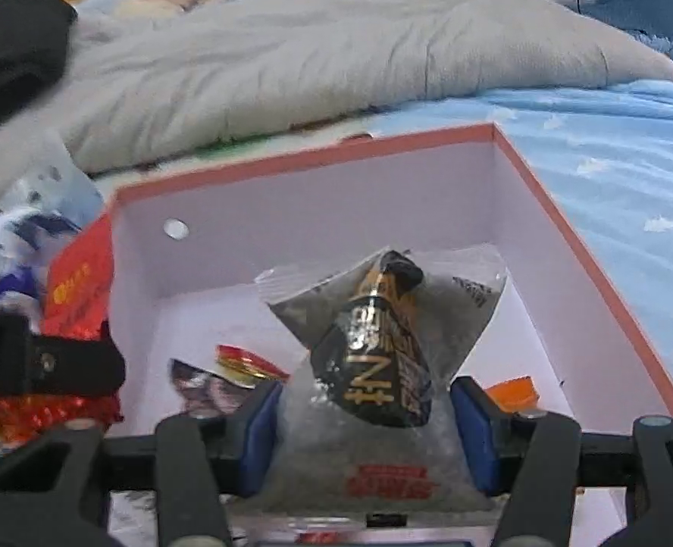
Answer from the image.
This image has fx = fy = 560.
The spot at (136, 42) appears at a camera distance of 78.9 centimeters.
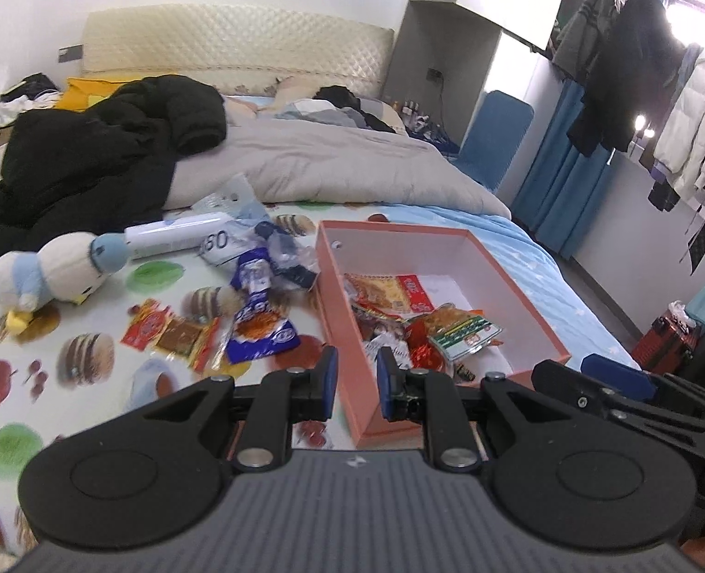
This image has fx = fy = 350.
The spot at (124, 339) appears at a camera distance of 42.1 centimeters.
